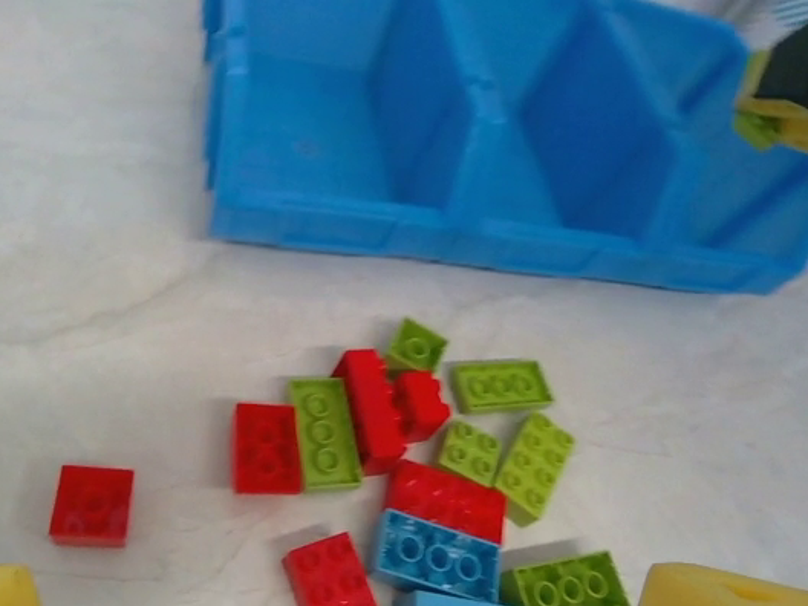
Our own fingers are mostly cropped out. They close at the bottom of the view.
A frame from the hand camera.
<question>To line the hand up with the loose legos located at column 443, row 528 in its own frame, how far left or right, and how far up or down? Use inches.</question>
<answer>right: 2.2 inches, down: 5.3 inches</answer>
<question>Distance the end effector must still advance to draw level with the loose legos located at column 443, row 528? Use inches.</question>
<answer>around 6.7 inches</answer>
